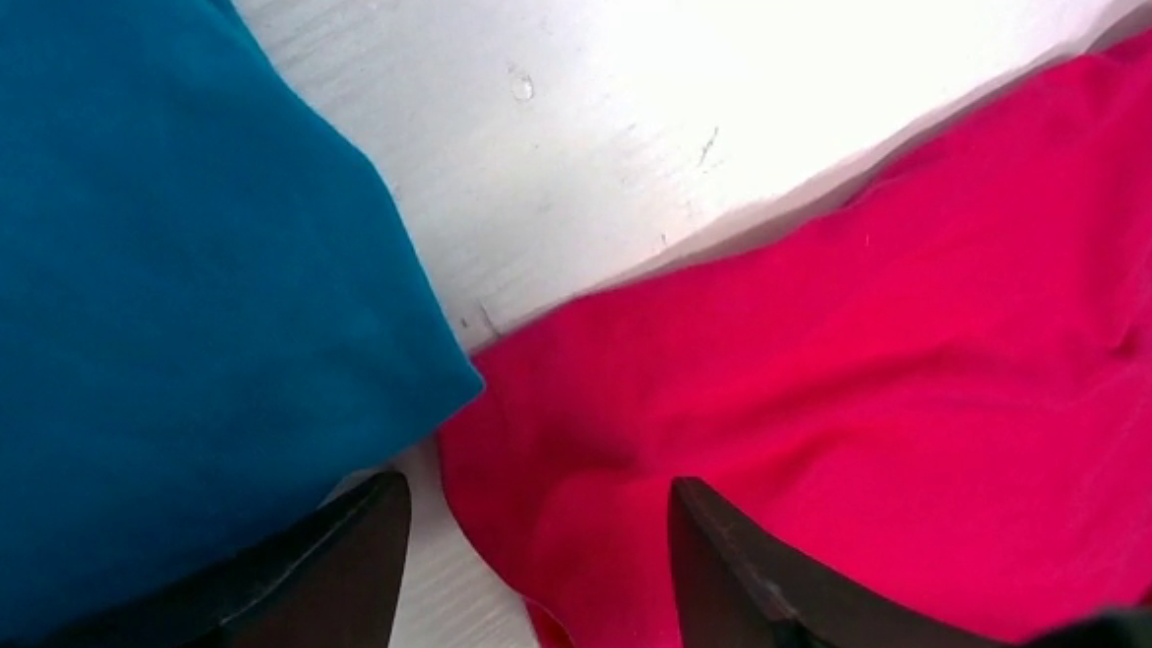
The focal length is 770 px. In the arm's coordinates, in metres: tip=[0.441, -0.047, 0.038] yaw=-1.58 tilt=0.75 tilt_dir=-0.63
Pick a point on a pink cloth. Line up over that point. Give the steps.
Pink cloth: pixel (942, 385)
Where the gripper would land: (518, 474)
Gap right in the image: about 0.124 m
Gap up in the image: about 0.004 m
Image right, in the arm's axes = (cos(yaw), sin(yaw)) = (cos(-1.58), sin(-1.58)) = (-0.009, -1.000)
Image up, in the arm's axes = (-sin(yaw), cos(yaw)) = (1.000, -0.009)
Move = gap right * image right + gap up * image up = 0.124 * (-0.009, -1.000) + 0.004 * (1.000, -0.009) = (0.003, -0.124) m
Goal = tip + move = (0.441, -0.047) + (0.003, -0.124) = (0.444, -0.171) m
Length of the move = sqrt(0.003^2 + (-0.124)^2) = 0.124 m
Lined up before the move (within 0.02 m)? 0.124 >= 0.02, so no
